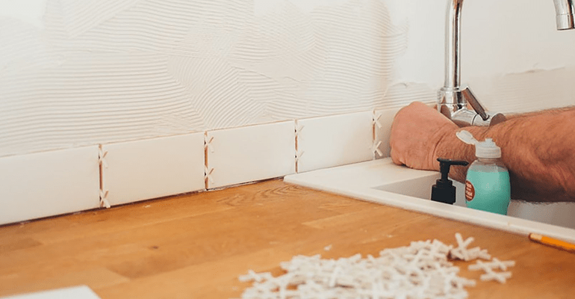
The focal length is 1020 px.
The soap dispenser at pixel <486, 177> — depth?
Around 153.1 cm.
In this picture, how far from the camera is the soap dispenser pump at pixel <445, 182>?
Roughly 158.8 cm from the viewpoint.
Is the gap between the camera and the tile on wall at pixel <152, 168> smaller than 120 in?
yes
